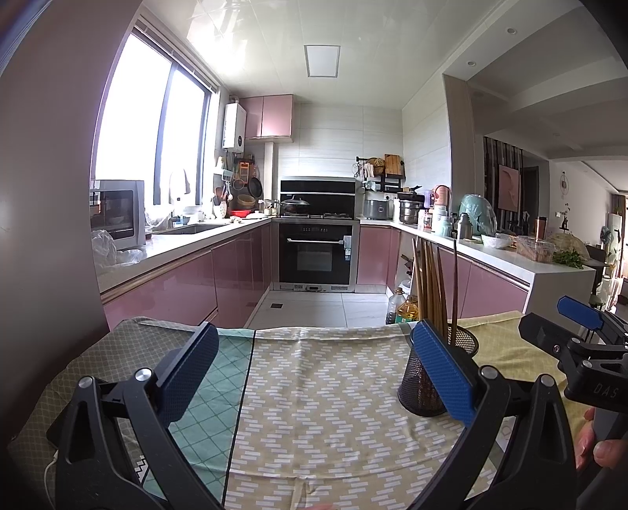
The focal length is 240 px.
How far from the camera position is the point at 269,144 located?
8.724 feet

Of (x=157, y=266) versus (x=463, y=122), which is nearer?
(x=157, y=266)

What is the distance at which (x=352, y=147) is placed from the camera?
2722mm

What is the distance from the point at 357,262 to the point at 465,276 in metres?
1.49

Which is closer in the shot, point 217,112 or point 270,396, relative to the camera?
point 270,396

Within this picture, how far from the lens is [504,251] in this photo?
88.3 cm

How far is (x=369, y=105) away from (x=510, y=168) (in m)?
2.43

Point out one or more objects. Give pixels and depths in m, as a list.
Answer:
- oven [318,255]: 2.467 m
- chopsticks [430,283]: 0.289 m

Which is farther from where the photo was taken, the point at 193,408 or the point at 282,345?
the point at 282,345

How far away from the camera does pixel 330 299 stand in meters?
2.37

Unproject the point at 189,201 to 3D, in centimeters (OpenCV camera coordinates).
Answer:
(-117.9, -49.9, 201.1)

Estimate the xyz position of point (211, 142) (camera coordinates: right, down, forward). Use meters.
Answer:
(-1.029, -1.102, 2.057)

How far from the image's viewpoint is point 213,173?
2115mm

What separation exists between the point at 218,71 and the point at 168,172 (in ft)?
3.66

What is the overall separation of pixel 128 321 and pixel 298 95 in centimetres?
283.9

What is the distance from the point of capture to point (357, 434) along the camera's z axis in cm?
21.0

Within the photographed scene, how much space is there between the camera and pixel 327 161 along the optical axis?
276.4cm

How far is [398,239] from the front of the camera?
2.21 metres
